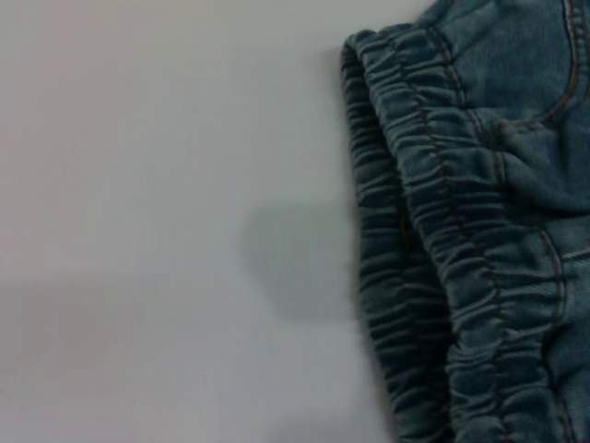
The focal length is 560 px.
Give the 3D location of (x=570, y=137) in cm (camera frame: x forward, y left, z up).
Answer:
(26.0, -12.9, 4.0)

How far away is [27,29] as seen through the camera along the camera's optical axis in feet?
0.980

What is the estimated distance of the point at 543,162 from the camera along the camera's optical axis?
0.247 metres

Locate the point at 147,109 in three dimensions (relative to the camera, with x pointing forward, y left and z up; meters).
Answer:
(0.278, 0.070, 0.057)

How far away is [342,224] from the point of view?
0.828 feet

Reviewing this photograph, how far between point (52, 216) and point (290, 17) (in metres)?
0.158

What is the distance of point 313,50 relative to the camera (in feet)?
0.953

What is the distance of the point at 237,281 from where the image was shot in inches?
9.56

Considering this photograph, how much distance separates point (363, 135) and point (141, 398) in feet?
0.499

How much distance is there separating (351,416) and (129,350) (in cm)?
9.4

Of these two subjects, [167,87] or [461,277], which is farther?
[167,87]

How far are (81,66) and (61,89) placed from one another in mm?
16

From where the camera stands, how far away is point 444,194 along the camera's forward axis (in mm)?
239

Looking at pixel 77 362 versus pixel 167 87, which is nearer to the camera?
pixel 77 362

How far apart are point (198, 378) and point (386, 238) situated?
99 mm

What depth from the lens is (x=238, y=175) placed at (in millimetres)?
263

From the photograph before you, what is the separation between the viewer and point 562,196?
0.780 feet

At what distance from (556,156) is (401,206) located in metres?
0.072

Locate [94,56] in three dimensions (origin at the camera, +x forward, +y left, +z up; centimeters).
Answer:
(29.1, 10.0, 8.6)

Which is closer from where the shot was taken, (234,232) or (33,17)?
(234,232)

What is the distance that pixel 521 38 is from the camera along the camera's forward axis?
28.6 cm
